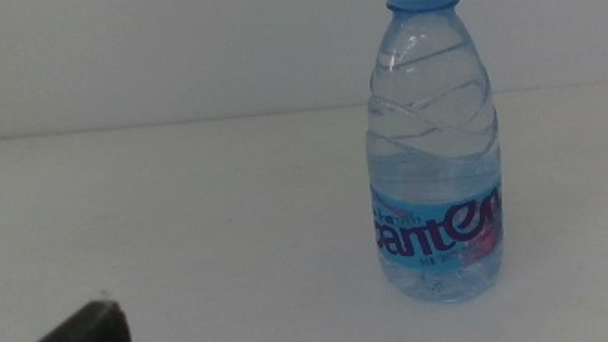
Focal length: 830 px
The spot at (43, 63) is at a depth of 651 mm.
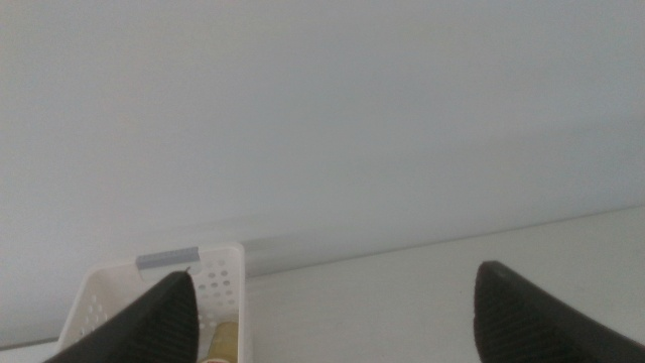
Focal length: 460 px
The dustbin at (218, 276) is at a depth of 561 mm.
